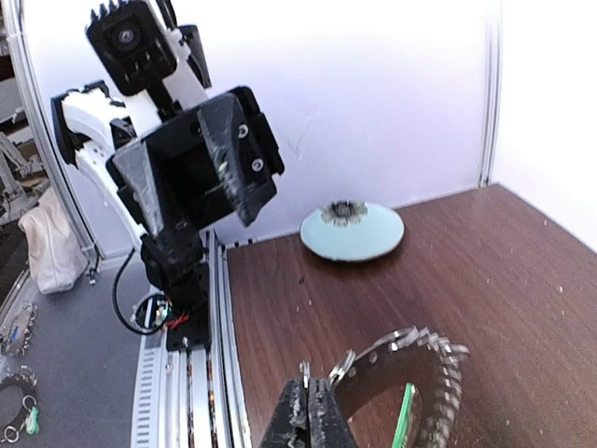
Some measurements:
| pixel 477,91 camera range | 0.664 metres. |
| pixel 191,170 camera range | 0.177 metres. |
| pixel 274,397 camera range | 0.349 metres. |
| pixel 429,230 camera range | 0.598 metres. |
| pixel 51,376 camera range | 0.360 metres. |
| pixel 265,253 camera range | 0.600 metres. |
